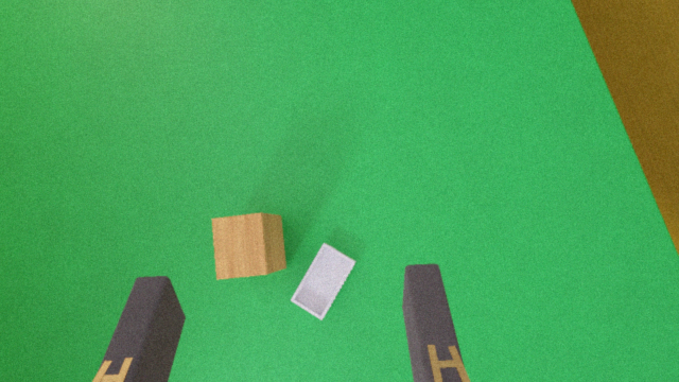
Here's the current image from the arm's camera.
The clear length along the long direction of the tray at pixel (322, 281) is 6 cm.
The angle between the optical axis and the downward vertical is 9°.
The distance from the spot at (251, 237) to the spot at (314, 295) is 10 cm.
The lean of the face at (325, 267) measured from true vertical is 90°.
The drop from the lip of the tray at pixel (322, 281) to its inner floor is 1 cm.
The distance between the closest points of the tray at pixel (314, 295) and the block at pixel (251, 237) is 2 cm.
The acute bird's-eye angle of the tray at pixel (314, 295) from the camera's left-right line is 60°.
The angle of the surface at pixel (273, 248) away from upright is 0°.
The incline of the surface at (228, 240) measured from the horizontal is 0°.
